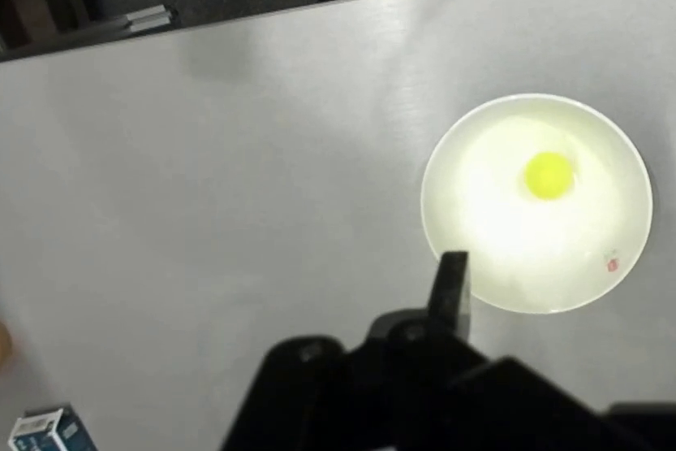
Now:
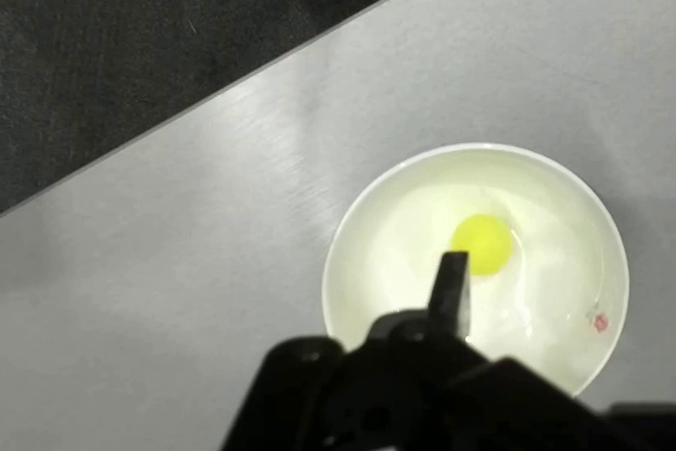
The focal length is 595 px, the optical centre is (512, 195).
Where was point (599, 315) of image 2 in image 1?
[613, 259]
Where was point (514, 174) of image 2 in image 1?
[592, 132]
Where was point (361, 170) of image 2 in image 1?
[480, 85]
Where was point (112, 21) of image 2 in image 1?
out of view
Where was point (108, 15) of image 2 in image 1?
out of view
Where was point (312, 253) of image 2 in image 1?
[422, 133]
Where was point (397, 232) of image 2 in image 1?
[489, 142]
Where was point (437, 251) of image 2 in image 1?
[512, 167]
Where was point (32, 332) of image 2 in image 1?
[210, 113]
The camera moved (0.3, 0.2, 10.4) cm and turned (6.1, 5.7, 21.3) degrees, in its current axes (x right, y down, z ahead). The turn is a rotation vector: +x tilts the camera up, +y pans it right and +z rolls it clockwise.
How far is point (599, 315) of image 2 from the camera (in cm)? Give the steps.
In image 1: (613, 259)
Lens distortion: small
Corrected for the turn = (613, 259) rotated by (-6.1, -5.7, -21.3) degrees = (583, 291)
Disparity in y = 291 - 315 = -24 px
Pixels from centre = 291 - 195 = 96 px
Depth = (focal length * move down - pixels from centre * move ahead) / disparity = (595 * 0.2 - 96 * 10.4) / (-24) = (119 - 998.4) / (-24) = -879.4 / (-24) = 36.6 cm
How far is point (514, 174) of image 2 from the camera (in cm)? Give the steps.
In image 1: (592, 132)
Lens distortion: small
Corrected for the turn = (592, 132) rotated by (-6.1, -5.7, -21.3) degrees = (517, 181)
Disparity in y = 181 - 174 = 7 px, too small to triangulate
Depth by eye ≈ 35.8 cm
